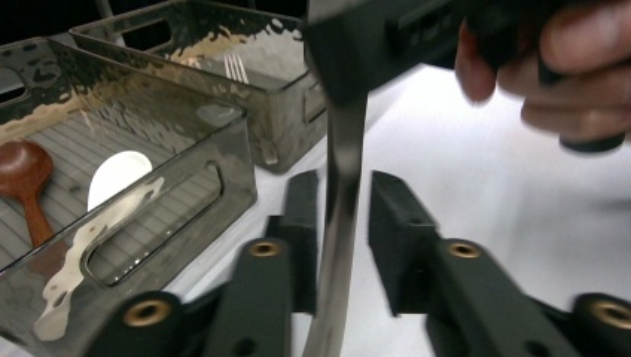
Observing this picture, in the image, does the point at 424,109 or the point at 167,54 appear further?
the point at 167,54

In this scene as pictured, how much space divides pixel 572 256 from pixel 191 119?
286 millimetres

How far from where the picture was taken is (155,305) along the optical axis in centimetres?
5.5

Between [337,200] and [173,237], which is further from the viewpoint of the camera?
[173,237]

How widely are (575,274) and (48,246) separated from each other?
286mm

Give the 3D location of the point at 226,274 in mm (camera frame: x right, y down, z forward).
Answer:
(-55, 60, 201)

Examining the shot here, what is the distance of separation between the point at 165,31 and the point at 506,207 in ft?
1.428

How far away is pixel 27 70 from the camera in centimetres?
30.1

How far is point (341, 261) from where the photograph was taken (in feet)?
0.291

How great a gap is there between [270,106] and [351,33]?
166mm

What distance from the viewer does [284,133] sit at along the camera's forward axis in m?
0.251

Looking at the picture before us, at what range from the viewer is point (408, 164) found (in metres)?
0.286

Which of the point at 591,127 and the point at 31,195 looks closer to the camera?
the point at 591,127

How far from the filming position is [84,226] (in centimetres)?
13.5

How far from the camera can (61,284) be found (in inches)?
5.36

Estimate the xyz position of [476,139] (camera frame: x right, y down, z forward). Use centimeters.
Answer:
(15.9, -3.9, 31.7)

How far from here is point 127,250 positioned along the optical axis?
21.1 cm

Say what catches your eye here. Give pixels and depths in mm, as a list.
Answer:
- white spoon (116, 174): 242 mm
